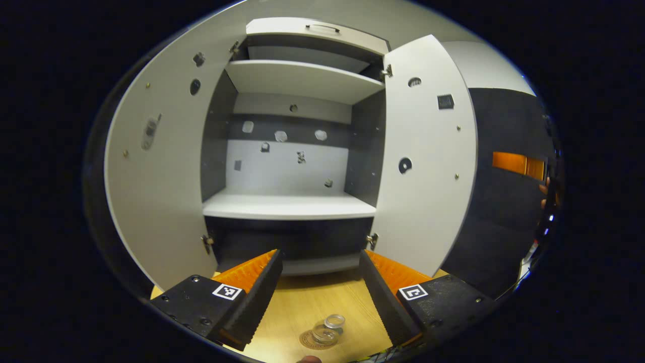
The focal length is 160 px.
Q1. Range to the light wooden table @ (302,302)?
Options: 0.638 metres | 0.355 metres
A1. 0.355 metres

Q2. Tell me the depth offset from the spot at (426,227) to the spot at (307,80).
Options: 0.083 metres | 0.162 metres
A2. 0.162 metres

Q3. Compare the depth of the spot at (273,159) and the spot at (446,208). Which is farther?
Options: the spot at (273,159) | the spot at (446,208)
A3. the spot at (273,159)

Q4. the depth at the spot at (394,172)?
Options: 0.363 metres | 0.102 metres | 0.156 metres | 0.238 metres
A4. 0.363 metres

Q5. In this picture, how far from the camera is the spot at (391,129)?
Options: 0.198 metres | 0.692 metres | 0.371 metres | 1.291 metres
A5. 0.371 metres

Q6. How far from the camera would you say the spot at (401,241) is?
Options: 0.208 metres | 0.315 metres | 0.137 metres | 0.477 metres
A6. 0.315 metres

